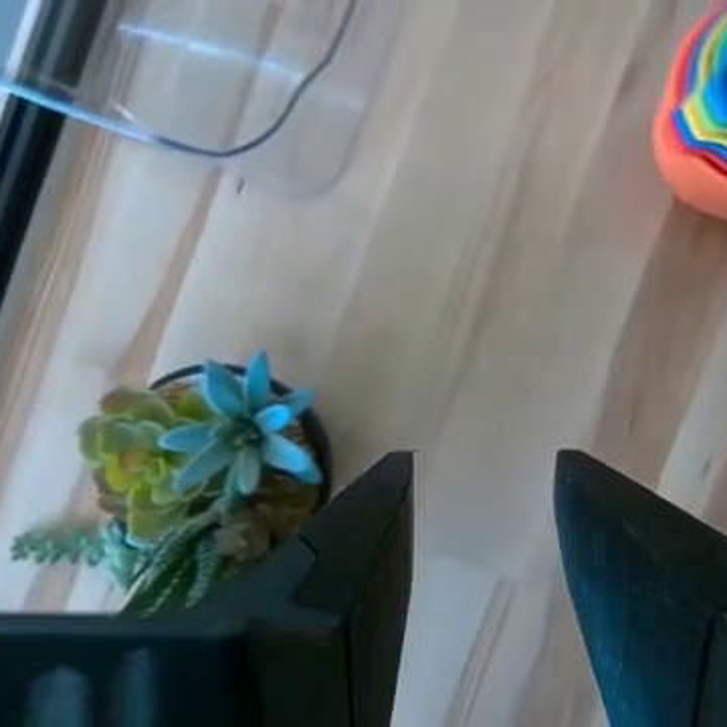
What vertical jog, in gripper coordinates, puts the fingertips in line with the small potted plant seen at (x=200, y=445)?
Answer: down 5.6 centimeters
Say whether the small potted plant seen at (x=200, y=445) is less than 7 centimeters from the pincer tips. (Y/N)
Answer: N
